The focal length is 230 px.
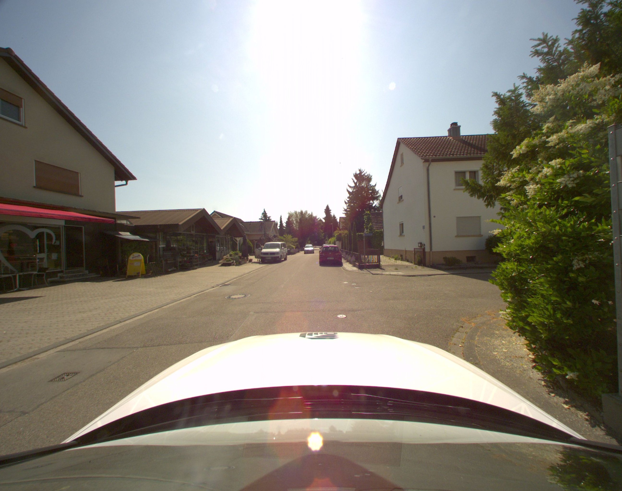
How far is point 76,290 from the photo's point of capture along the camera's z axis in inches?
372

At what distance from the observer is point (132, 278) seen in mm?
12770

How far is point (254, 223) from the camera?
4800 cm

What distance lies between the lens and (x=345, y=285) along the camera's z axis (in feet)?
28.7

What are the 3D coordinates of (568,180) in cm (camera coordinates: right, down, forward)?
(261, -65, 240)

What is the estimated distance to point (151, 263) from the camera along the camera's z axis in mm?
15723

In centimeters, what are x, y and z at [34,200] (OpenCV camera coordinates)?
(-1277, -194, 1057)

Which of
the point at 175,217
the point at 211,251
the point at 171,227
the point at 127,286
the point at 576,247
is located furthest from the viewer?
the point at 211,251

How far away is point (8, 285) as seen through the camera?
9550mm

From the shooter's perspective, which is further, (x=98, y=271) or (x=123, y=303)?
(x=98, y=271)

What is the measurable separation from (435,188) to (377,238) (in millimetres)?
14401

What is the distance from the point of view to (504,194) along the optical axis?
134 inches

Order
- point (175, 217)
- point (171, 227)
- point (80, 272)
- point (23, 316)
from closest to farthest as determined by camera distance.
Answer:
point (23, 316) → point (80, 272) → point (171, 227) → point (175, 217)

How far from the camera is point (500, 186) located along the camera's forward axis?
11.5ft

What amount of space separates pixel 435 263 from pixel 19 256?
2250 centimetres

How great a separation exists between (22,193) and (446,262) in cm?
2054

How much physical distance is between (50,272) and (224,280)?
8053 mm

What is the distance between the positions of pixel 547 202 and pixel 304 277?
935 cm

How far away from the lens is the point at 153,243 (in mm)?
15696

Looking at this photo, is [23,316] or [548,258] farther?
[23,316]

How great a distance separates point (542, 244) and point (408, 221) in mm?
15325

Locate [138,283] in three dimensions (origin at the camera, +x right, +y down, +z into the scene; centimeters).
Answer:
(-848, 186, 1114)

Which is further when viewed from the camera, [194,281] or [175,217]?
[175,217]
